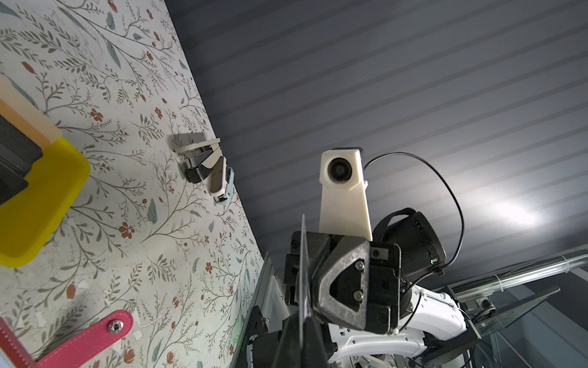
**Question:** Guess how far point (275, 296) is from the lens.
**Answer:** 68.0 centimeters.

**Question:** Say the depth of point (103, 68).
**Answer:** 31.6 centimeters.

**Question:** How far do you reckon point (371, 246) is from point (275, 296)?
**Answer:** 56.3 centimeters.

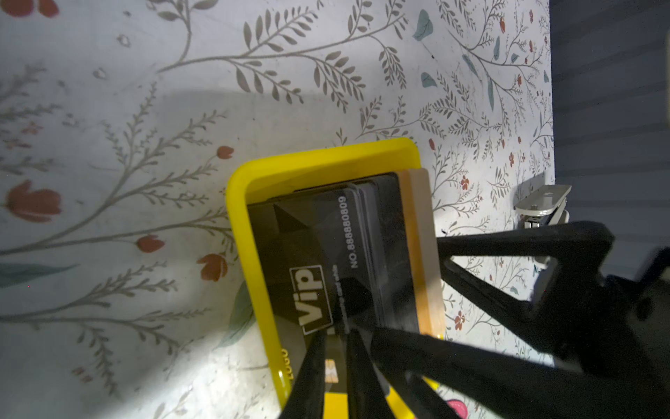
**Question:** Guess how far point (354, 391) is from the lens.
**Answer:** 6.6 centimeters.

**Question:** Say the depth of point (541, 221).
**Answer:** 30.4 centimeters.

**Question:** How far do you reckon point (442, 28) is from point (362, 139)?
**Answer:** 13.9 centimeters.

